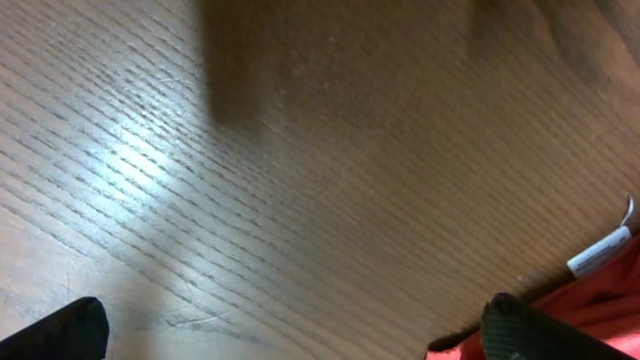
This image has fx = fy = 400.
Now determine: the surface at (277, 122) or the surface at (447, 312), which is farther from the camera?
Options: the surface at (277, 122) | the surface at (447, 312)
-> the surface at (447, 312)
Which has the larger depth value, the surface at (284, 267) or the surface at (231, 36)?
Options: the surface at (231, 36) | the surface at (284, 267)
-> the surface at (284, 267)
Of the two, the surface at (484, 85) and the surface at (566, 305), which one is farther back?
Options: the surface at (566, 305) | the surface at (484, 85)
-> the surface at (566, 305)
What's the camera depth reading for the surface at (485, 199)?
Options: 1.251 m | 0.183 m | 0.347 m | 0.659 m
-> 0.183 m
